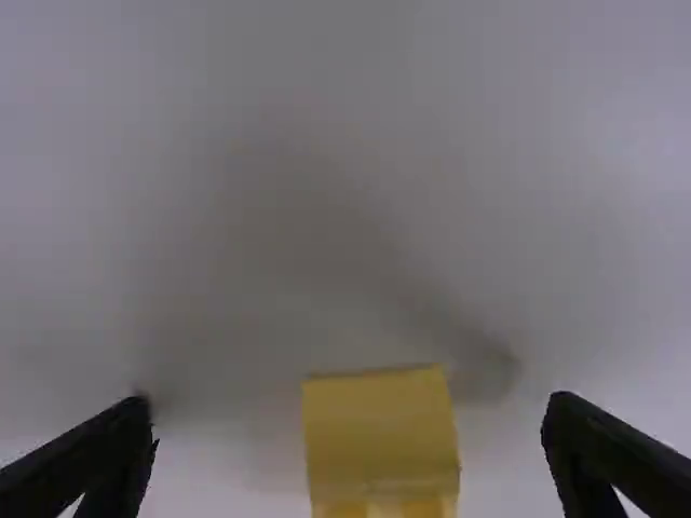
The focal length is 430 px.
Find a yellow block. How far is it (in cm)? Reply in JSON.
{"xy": [380, 431], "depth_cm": 9.1}
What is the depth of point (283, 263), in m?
0.08
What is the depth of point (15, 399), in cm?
9.2
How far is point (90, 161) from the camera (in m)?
0.07
